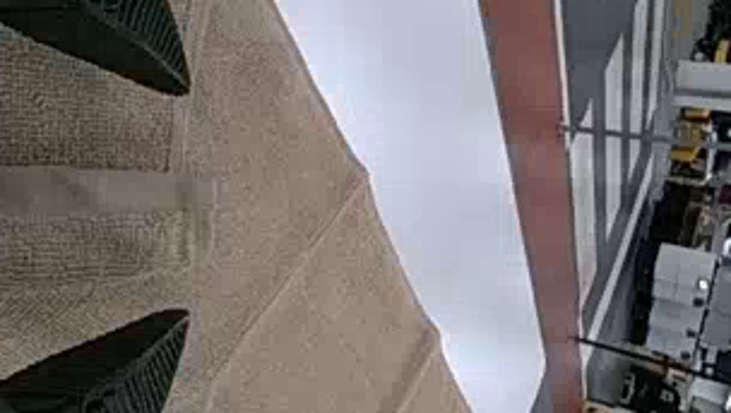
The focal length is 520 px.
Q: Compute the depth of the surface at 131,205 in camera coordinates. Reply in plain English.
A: In camera coordinates, the surface at 131,205 has a depth of 20.8 centimetres.
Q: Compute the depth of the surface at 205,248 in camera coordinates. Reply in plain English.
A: In camera coordinates, the surface at 205,248 has a depth of 24.5 centimetres.
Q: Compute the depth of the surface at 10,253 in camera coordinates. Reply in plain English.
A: In camera coordinates, the surface at 10,253 has a depth of 17.7 centimetres.
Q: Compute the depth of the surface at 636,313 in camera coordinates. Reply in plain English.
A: In camera coordinates, the surface at 636,313 has a depth of 842.4 centimetres.
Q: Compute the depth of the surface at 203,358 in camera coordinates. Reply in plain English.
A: In camera coordinates, the surface at 203,358 has a depth of 25.6 centimetres.
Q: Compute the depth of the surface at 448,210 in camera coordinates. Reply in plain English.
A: In camera coordinates, the surface at 448,210 has a depth of 44.3 centimetres.
